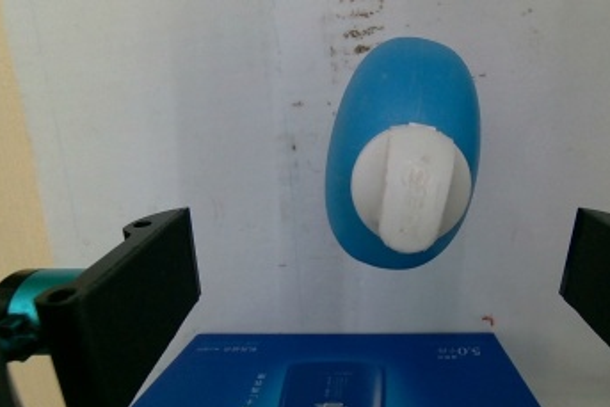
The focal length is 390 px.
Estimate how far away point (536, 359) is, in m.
0.31
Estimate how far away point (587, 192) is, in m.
0.29
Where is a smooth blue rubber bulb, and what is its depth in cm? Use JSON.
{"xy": [406, 132], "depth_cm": 10.3}
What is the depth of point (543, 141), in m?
0.28
